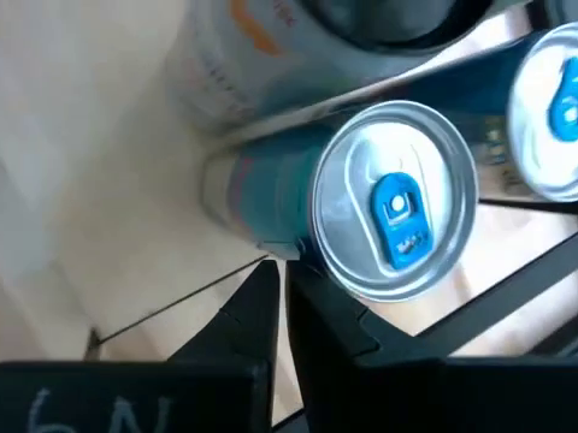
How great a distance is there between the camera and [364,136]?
100mm

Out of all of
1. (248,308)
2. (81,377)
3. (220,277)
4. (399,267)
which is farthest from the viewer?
(220,277)

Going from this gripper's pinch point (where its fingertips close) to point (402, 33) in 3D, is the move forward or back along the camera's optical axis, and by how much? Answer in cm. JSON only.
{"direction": "back", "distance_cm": 3.4}

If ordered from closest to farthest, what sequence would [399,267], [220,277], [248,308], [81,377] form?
[81,377] < [248,308] < [399,267] < [220,277]

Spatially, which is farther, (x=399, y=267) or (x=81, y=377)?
(x=399, y=267)

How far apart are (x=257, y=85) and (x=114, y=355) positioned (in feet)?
0.722

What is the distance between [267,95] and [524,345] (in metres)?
0.394

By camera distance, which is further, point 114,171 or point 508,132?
point 114,171

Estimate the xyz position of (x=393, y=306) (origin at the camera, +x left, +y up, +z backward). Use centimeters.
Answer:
(-8.4, -7.3, -33.0)

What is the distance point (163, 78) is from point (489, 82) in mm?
153

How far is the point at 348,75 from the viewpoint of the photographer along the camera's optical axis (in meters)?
0.082

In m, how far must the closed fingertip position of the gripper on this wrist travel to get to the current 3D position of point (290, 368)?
0.214

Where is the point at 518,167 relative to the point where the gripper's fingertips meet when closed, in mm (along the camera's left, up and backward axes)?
(-66, 32, -10)

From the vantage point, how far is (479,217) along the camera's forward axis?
35.3 centimetres

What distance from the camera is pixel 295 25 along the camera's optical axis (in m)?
0.072

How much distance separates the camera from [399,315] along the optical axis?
333 millimetres

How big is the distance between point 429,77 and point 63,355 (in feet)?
0.841

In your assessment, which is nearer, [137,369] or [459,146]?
[137,369]

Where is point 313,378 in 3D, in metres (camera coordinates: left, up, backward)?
(-0.005, -0.032, -0.079)

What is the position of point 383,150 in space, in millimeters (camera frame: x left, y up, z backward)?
(-24, 17, -102)

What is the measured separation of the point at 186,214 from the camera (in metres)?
0.214

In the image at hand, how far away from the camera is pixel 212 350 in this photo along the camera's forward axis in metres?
0.060

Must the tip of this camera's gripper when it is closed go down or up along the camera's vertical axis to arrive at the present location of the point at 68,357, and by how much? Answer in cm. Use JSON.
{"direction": "down", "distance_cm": 7.4}

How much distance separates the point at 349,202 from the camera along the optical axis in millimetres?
100

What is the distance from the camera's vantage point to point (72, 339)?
238mm

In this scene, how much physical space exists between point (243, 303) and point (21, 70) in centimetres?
18.0
